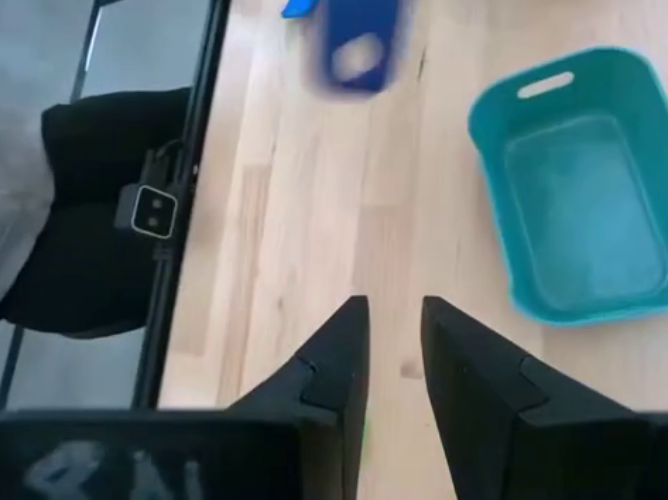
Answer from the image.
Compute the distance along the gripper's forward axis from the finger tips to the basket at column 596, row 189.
19.7 centimeters ahead.
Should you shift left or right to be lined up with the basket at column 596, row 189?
The answer is right.
